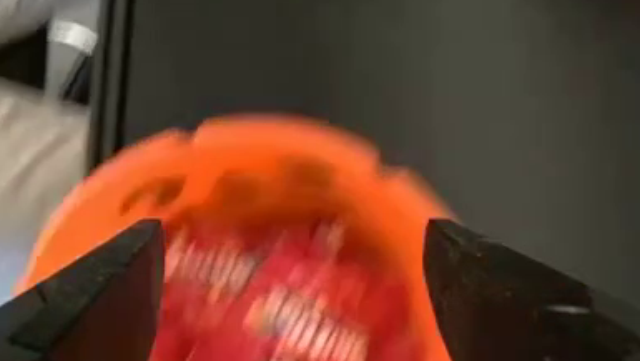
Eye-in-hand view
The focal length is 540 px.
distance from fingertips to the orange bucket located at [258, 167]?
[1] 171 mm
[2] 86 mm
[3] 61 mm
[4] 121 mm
4
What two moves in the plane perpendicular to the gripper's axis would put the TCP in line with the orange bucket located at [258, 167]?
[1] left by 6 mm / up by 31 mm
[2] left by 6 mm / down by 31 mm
2
